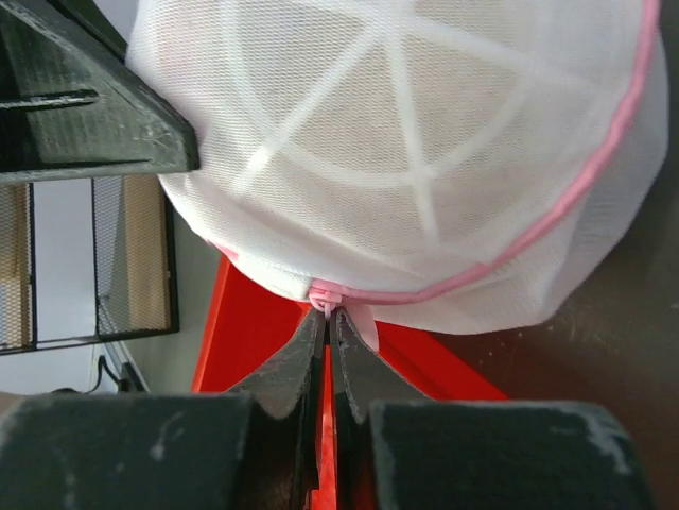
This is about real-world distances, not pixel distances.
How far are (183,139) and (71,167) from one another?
43mm

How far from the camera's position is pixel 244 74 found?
0.120m

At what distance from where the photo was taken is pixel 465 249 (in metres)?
0.134

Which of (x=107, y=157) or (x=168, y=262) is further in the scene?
(x=168, y=262)

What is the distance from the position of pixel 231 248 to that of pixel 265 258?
1.2 cm

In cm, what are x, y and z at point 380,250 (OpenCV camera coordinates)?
(1.3, -0.3, 13.4)

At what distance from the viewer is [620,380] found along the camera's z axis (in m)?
0.182

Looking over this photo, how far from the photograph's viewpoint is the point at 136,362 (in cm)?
67.6

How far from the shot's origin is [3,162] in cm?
13.8

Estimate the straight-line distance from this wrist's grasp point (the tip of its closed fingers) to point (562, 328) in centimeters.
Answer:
12.3

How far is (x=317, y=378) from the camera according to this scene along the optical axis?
3.35 inches

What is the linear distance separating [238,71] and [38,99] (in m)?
0.067

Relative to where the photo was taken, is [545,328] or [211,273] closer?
[545,328]

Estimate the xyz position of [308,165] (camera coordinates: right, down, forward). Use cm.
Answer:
(-0.9, -2.8, 12.6)

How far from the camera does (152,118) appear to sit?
12.2cm

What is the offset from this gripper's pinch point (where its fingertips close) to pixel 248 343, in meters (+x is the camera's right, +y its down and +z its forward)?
(-0.067, 0.046, 0.175)

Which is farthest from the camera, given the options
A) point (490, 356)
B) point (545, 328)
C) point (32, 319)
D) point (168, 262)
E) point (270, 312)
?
point (168, 262)

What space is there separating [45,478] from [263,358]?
323 mm

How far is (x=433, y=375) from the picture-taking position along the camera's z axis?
185 mm

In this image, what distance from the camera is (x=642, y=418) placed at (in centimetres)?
17.6

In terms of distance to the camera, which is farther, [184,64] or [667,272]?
[667,272]

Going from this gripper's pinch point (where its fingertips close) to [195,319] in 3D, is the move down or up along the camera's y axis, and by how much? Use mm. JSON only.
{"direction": "down", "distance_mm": 54}

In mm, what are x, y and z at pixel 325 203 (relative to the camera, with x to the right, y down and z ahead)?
(-4, -17, 129)

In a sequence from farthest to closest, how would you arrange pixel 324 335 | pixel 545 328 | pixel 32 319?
pixel 32 319 > pixel 545 328 > pixel 324 335

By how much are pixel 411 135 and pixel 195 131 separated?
0.065 metres

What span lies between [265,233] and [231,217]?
0.012 metres

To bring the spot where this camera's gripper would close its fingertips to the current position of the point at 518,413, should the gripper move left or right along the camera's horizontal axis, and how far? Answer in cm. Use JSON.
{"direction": "right", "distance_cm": 1.8}
